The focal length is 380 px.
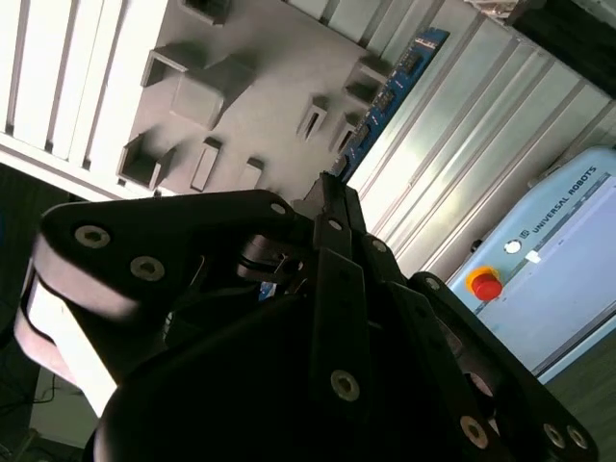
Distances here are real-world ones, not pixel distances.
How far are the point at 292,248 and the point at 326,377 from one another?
0.051 meters

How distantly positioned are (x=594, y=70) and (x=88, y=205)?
268 millimetres

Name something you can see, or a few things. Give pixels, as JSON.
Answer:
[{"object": "fixture tray", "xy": [250, 87]}]

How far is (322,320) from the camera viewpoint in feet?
0.258

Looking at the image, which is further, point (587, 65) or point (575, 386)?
point (575, 386)

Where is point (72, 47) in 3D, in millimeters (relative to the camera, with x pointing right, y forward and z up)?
(-217, 349, 167)

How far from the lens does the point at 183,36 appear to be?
0.336m

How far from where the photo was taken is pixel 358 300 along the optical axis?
90mm

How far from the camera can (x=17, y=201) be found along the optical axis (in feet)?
4.441

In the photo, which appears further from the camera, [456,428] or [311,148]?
[311,148]

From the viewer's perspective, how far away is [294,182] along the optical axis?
40.5 cm

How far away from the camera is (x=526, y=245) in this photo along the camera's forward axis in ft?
1.301

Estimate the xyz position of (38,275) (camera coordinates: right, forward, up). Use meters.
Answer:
(-0.054, 0.075, -0.010)

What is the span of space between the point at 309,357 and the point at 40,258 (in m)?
0.054

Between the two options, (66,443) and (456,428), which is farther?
(66,443)

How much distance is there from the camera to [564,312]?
0.463 m

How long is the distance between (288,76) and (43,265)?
31.7cm

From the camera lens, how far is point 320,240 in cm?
11.1
